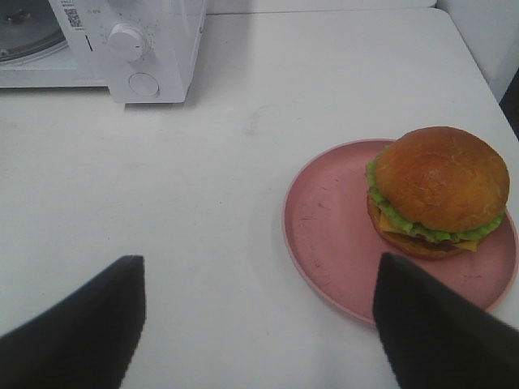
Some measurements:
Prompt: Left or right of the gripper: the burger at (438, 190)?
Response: right

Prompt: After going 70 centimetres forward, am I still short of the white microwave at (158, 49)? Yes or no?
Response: no

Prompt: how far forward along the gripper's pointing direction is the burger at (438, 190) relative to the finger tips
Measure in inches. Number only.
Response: 7.2

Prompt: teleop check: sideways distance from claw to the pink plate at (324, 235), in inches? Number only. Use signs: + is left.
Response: -2.7

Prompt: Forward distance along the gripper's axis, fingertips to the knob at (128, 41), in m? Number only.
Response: 0.359

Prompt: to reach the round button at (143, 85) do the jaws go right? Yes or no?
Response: no

